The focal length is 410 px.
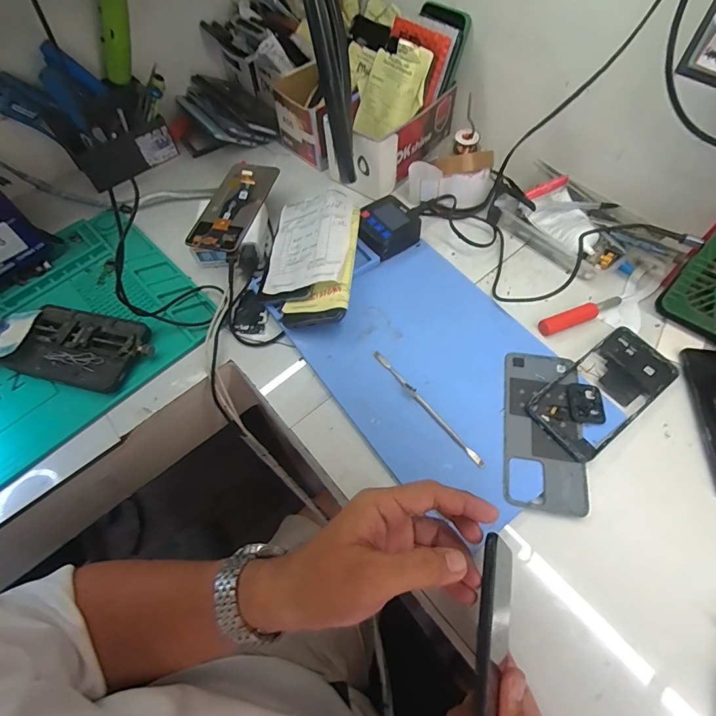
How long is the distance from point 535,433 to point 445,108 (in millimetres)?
467

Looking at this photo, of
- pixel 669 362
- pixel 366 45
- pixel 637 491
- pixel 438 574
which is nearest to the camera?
pixel 438 574

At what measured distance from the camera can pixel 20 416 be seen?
0.446 m

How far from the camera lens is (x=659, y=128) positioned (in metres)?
0.444

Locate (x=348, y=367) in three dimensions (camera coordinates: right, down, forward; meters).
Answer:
(-0.010, 0.010, 0.442)

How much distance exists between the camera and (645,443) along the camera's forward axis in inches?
15.52

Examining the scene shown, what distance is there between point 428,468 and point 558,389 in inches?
6.28

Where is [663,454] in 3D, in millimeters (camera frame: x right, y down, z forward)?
(292, 93, 389)

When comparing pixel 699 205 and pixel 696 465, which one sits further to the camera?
pixel 699 205

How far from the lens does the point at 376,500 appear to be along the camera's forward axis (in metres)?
0.277

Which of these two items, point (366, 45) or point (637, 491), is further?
point (366, 45)

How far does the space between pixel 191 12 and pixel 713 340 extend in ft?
2.721

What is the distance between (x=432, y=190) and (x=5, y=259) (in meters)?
0.560

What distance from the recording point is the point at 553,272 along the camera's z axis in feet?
1.678

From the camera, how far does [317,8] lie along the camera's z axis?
327 millimetres

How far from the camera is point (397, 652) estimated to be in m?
0.707

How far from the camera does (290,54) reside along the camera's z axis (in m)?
0.581

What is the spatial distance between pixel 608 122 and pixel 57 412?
0.705 m

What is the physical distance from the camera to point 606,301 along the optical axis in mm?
472

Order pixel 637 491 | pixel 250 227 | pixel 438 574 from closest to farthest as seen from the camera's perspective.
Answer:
pixel 438 574 → pixel 637 491 → pixel 250 227

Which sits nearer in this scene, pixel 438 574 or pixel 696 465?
pixel 438 574

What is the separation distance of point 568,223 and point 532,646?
44.5 centimetres

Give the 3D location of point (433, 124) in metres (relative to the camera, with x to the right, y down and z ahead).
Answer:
(0.106, -0.330, 0.574)
